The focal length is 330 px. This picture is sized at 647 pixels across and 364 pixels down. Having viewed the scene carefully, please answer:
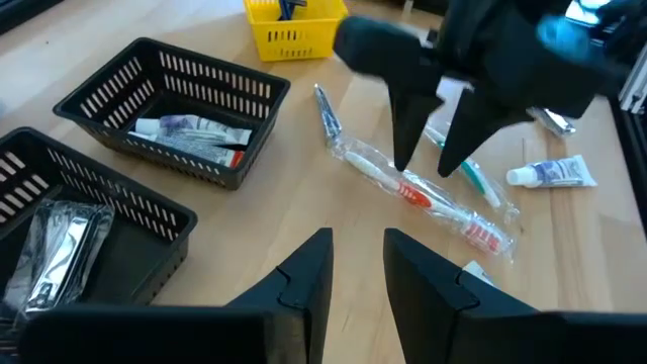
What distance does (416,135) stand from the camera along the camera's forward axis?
0.24 metres

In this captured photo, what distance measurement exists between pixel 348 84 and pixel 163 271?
282 mm

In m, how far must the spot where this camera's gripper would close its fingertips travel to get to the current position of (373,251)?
0.17

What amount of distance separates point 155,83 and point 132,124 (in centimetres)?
5.1

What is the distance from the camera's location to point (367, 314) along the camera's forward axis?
24.2 centimetres

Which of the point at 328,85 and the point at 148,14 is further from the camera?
the point at 148,14

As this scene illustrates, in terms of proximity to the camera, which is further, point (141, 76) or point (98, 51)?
point (98, 51)

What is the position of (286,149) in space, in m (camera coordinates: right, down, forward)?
(-0.039, -0.036, 0.321)

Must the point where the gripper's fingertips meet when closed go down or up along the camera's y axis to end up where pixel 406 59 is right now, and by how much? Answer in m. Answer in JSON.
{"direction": "up", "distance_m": 0.093}

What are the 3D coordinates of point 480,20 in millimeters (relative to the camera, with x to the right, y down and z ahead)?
(91, -97, 192)

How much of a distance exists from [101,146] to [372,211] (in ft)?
0.83

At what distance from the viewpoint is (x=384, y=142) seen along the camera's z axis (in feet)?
1.12

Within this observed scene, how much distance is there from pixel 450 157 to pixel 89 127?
0.944ft

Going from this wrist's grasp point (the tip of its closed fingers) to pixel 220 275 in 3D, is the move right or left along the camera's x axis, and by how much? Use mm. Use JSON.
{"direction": "left", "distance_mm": 89}

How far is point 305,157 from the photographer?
318mm

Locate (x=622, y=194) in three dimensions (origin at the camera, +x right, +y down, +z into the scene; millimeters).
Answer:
(311, 10, 341)

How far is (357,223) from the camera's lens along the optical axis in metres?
0.28

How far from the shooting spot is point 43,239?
8.97 inches

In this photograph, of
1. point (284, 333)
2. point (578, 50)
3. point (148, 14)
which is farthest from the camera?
point (148, 14)

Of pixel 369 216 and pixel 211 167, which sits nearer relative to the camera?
pixel 211 167

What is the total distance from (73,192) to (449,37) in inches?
11.98

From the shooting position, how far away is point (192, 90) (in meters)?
0.33

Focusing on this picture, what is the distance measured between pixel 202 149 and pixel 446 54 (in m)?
0.21

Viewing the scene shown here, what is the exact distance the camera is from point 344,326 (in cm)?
23.6

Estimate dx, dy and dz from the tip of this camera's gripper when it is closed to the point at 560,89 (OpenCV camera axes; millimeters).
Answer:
(110, -68, 57)

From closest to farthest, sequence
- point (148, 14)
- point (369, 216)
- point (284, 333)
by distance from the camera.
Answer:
1. point (284, 333)
2. point (369, 216)
3. point (148, 14)

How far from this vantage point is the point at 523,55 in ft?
0.56
